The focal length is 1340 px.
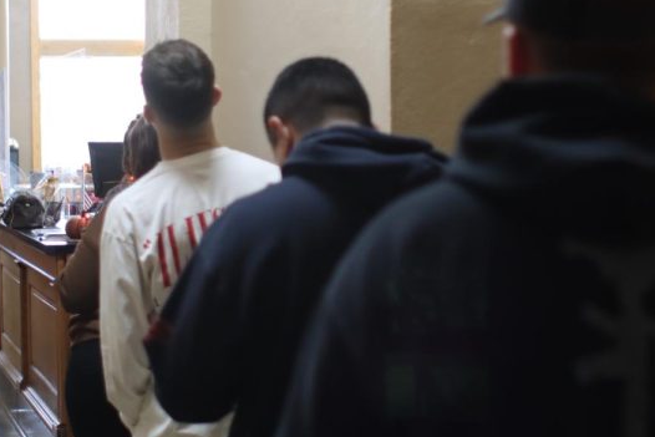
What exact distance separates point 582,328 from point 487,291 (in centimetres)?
9

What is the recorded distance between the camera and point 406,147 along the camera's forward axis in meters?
2.25

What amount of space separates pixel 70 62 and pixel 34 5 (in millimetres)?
1147

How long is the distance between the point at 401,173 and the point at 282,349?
1.15 ft

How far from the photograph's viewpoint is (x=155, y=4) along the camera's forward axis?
207 inches

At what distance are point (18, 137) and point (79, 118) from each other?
105cm

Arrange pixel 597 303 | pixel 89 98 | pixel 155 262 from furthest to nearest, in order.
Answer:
1. pixel 89 98
2. pixel 155 262
3. pixel 597 303

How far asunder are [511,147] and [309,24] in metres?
2.93

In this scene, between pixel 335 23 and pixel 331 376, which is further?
pixel 335 23

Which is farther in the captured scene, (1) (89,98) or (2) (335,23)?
(1) (89,98)

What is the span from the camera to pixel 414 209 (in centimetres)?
133

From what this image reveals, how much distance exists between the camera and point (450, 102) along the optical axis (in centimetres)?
359

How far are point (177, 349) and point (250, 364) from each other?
125 millimetres

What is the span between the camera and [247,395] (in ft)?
7.39

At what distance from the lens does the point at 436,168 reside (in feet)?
7.34

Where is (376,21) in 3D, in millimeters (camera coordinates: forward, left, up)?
(3629, -133, 531)

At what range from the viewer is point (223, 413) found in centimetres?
230

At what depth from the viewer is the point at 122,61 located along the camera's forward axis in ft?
72.5

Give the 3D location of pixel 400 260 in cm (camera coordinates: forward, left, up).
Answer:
(132, -7, -4)

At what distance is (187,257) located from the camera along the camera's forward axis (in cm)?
311

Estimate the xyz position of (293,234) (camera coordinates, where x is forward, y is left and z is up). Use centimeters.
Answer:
(222, 6, -3)

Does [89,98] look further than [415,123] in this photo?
Yes

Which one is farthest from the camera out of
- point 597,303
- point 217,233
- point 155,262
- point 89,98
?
point 89,98
